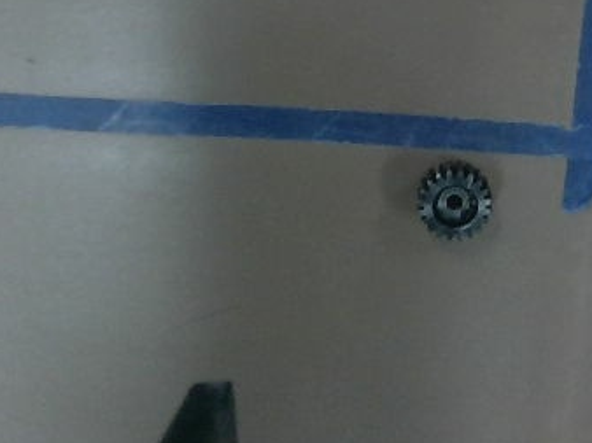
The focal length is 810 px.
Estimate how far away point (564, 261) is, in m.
0.251
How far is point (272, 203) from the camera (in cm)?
24.6
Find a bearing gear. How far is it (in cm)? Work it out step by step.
Position in the image: (454, 196)
Edge pixels: (454, 161), (454, 239)
Size in pixels = 239 - 161 = 78 px
Physical size ≈ 2.3 cm
Distance from the camera = focal length · physical size / size in pixels = 810 · 2.3 / 78 = 23.9 cm
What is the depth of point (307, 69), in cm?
23.8
